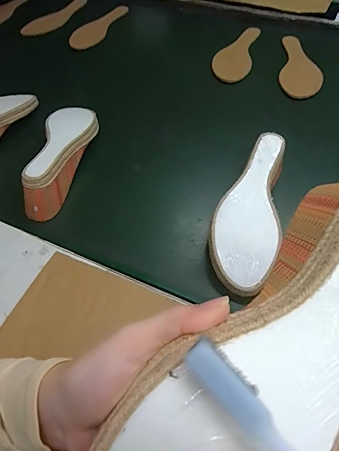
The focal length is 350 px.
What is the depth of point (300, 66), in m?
0.731
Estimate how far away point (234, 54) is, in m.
0.774
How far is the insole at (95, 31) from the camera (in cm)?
91.4
